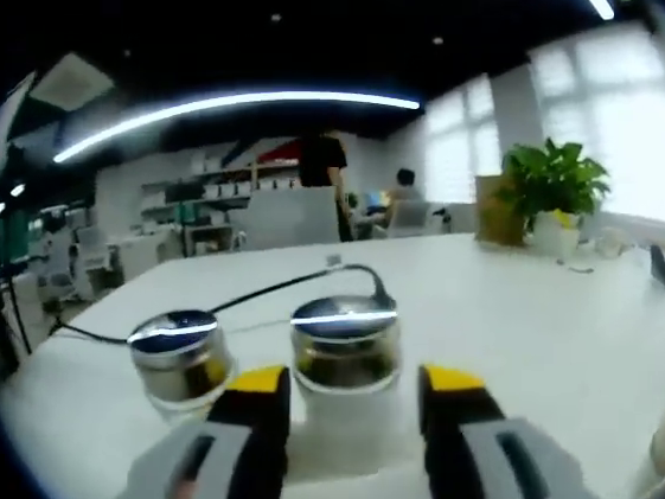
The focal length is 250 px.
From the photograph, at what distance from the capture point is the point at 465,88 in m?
2.523

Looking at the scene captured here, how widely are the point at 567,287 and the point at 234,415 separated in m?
0.493

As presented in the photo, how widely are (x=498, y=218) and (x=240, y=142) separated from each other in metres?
5.179

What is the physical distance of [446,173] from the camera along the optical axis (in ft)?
10.975

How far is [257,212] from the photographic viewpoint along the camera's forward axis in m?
1.242

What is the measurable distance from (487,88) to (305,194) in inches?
110.79

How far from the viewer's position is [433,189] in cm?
373.2

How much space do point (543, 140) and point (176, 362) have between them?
2836 mm

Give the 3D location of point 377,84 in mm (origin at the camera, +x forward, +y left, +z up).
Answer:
(3182, -631, 2567)

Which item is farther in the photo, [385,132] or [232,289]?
[385,132]

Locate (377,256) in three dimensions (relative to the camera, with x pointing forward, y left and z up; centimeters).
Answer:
(64.7, -11.9, -1.8)

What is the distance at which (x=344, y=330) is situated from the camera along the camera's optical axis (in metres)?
0.086

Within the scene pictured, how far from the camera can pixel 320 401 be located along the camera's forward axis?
0.280 feet

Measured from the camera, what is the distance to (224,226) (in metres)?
4.539

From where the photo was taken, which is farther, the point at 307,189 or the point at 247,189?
the point at 247,189

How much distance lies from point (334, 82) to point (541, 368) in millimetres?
3960

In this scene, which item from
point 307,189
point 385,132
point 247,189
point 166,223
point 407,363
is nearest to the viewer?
point 407,363

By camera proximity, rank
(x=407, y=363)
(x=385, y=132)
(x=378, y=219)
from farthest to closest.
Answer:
1. (x=385, y=132)
2. (x=378, y=219)
3. (x=407, y=363)

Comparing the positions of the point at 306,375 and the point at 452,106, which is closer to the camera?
the point at 306,375

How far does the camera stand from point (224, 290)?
0.418 m

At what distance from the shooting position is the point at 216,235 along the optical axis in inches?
182.22

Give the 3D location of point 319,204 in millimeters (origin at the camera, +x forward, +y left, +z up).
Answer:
(1244, 68, 228)

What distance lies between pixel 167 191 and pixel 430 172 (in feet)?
13.406
